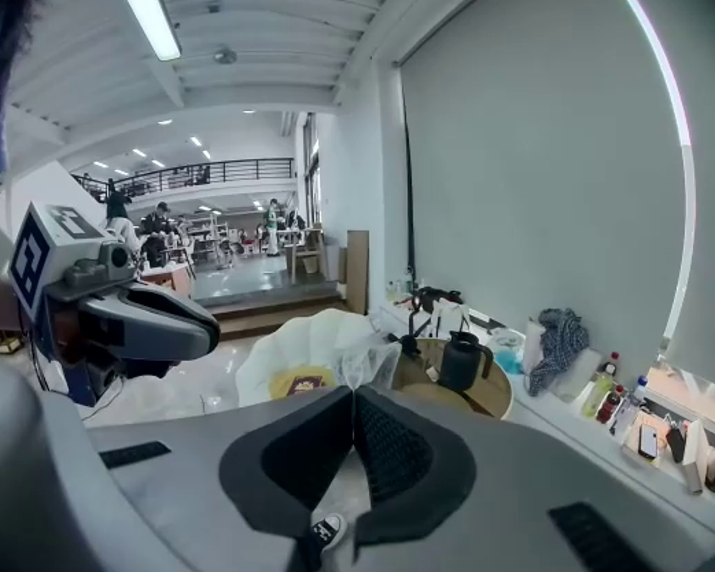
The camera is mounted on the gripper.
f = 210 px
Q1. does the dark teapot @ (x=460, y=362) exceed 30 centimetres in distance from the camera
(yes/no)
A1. yes

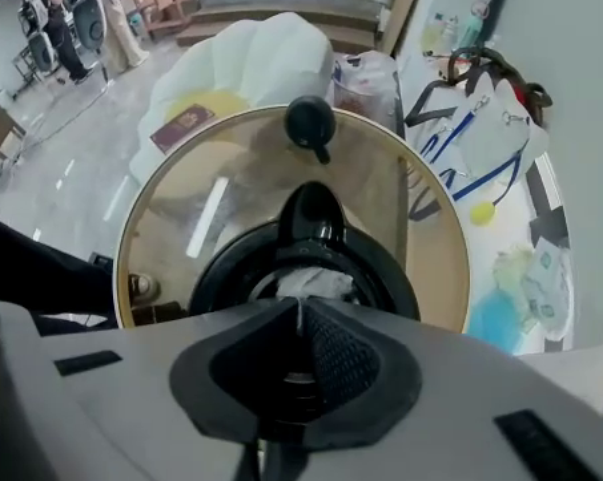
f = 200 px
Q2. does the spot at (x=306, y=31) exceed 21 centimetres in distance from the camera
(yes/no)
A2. yes

